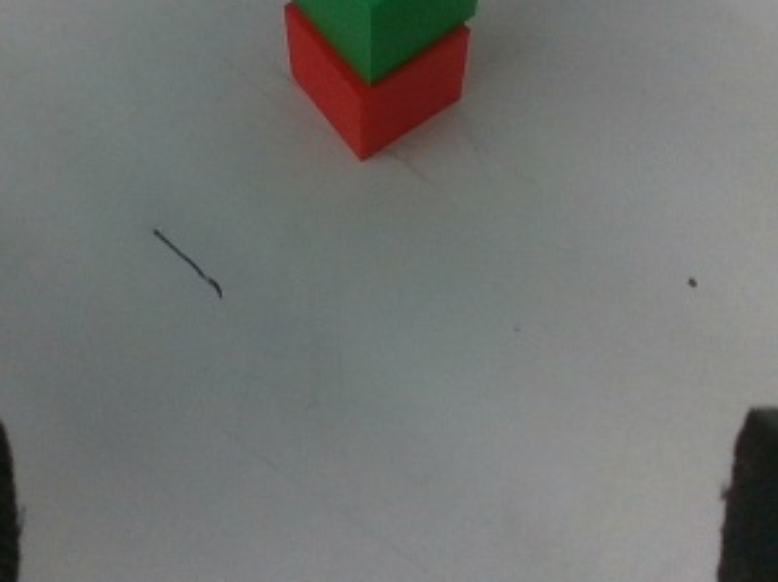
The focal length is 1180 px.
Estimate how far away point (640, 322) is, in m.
0.430
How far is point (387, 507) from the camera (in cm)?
40.4
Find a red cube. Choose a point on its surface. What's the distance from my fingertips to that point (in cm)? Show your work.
Where the fingertips would meet: at (363, 496), depth ≈ 11.9 cm
Red cube: at (374, 110), depth ≈ 43.6 cm
Forward = object depth − fingertip depth = 43.6 − 11.9 = 31.7 cm
Right of the fingertips ≈ 2.4 cm
Down from the fingertips ≈ -5.7 cm
Straight-line distance = √(forward² + right² + down²) = √(31.7² + 2.4² + (-5.7)²) = 32.3 cm
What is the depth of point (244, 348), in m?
0.431
